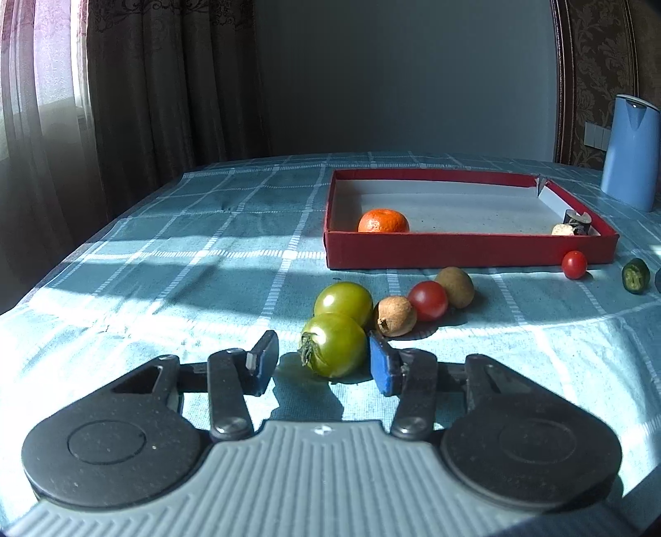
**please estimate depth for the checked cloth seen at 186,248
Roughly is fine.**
30 cm

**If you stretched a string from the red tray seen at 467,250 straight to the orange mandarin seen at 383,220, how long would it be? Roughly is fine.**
7 cm

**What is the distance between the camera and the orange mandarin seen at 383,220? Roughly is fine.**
25 cm

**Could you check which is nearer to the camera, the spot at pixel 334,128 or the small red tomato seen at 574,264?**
the small red tomato seen at 574,264

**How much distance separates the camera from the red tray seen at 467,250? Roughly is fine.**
23 cm

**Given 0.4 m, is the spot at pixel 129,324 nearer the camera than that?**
yes

